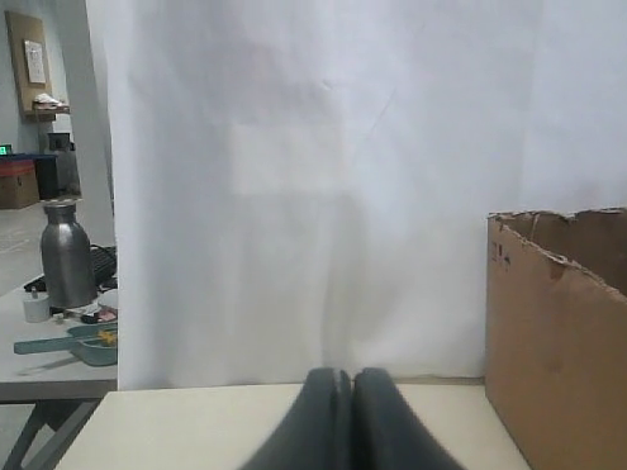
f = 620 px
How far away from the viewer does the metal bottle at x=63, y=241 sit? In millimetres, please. Around 1098 mm
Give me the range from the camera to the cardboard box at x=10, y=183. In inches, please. Around 206.2 in
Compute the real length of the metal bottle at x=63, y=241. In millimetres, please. Around 189 mm
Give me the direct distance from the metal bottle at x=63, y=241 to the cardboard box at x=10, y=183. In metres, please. Around 4.818 m
